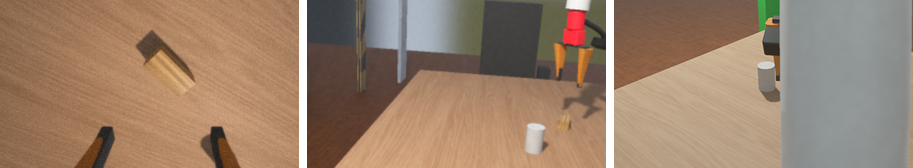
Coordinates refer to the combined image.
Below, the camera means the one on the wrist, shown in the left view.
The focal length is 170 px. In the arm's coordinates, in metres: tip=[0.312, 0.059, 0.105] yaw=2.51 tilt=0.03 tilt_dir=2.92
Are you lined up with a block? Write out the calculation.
Block: at (169, 71)
Spot straight below the gripper: (165, 73)
Offset right in the image: about 0.005 m
Offset up in the image: about 0.002 m
Image right, in the arm's axes = (cos(yaw), sin(yaw)) = (cos(2.51), sin(2.51)) = (-0.807, 0.590)
Image up, in the arm's axes = (-sin(yaw), cos(yaw)) = (-0.590, -0.807)
Move = offset right * image right + offset up * image up = 0.005 * (-0.807, 0.590) + 0.002 * (-0.590, -0.807) = (-0.005, 0.001) m
Target = tip + move = (0.312, 0.059) + (-0.005, 0.001) = (0.307, 0.060) m
Distance to move = sqrt((-0.005)^2 + 0.001^2) = 0.005 m
Lined up (within 0.02 m)? 0.005 < 0.02, so yes
